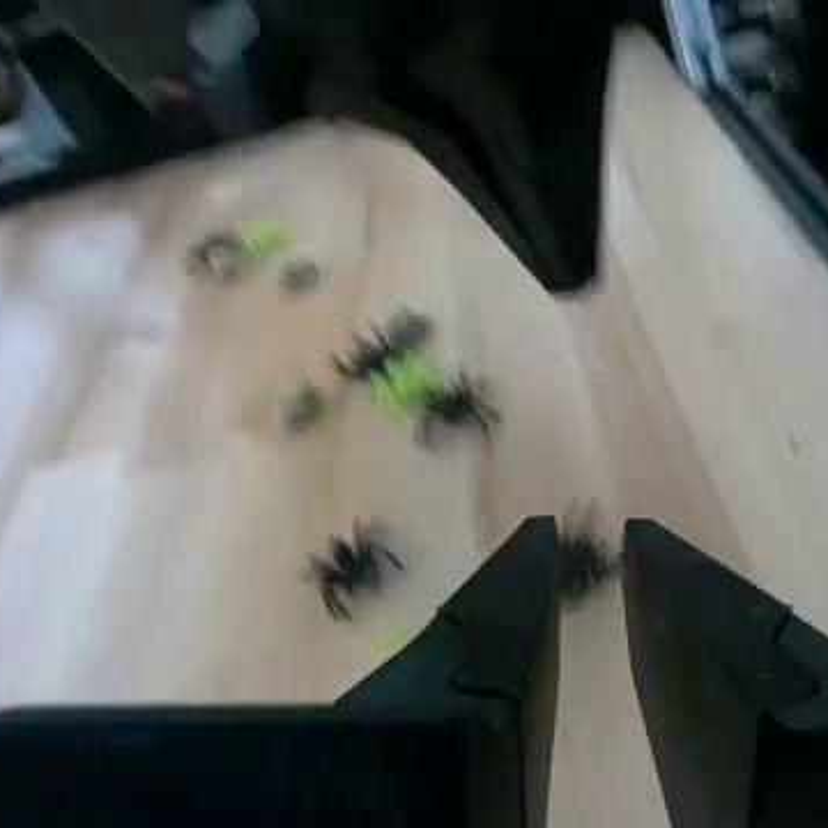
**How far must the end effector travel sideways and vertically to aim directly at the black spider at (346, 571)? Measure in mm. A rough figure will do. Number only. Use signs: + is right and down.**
-63, +61

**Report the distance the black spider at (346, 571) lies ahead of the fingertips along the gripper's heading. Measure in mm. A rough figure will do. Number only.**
94

